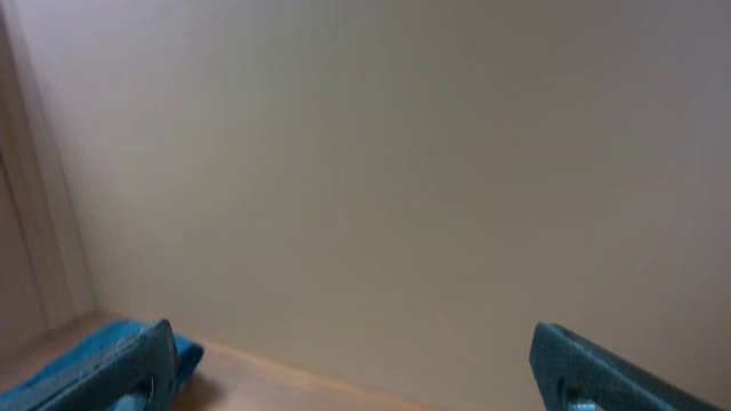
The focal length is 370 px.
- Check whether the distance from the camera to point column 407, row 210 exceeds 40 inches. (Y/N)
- N.
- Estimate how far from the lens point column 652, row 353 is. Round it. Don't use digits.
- Nineteen inches.
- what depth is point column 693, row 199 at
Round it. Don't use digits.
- Seventeen inches.
